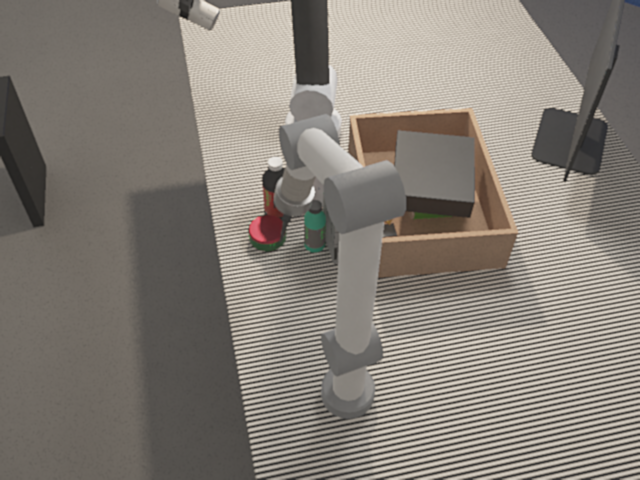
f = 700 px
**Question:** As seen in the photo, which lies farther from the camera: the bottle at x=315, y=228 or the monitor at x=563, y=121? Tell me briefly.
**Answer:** Farther: the monitor

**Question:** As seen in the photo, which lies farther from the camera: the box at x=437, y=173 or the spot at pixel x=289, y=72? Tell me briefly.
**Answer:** Farther: the spot at pixel x=289, y=72

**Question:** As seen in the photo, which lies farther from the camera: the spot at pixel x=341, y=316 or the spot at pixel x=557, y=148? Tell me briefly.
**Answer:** Farther: the spot at pixel x=557, y=148

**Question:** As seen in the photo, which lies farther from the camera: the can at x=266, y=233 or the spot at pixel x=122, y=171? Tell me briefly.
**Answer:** Farther: the spot at pixel x=122, y=171

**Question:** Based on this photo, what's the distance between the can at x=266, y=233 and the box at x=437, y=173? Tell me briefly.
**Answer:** Somewhere around 0.40m.

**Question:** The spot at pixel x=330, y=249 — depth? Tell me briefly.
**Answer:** Maybe 1.54m.

